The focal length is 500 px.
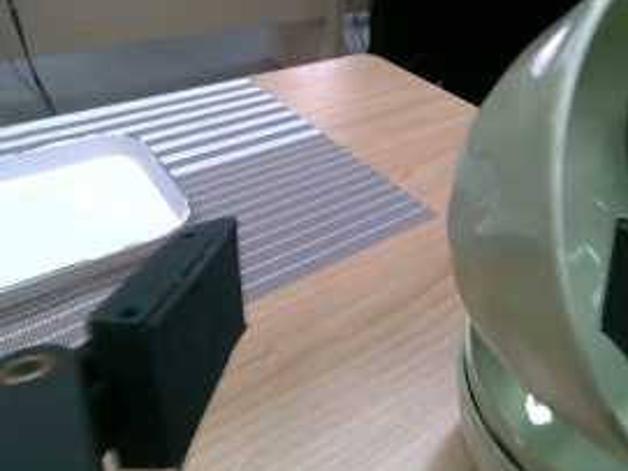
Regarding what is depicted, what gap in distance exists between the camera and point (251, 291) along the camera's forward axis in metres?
0.312

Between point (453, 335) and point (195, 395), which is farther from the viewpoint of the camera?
point (453, 335)

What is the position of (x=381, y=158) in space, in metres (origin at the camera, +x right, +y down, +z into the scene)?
(0.059, -0.067, 0.433)

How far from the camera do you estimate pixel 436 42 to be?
1297 millimetres

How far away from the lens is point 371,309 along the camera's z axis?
298mm

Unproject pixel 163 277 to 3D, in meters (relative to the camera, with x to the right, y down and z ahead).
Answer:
(-0.022, 0.006, 0.078)

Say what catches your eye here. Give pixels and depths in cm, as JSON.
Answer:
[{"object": "bowl", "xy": [550, 175], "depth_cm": 8.9}]

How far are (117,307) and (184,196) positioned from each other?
0.970ft

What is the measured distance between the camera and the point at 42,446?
0.054m

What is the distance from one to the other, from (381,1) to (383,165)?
118.5cm

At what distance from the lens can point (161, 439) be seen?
72 millimetres

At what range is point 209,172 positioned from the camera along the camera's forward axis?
16.32 inches

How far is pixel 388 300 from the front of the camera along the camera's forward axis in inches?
11.95

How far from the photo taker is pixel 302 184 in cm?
40.1

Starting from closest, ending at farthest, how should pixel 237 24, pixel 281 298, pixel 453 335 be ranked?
1. pixel 453 335
2. pixel 281 298
3. pixel 237 24

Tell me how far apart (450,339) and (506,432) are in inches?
4.70

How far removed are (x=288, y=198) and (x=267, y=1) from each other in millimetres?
1578

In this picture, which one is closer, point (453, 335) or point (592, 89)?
point (592, 89)
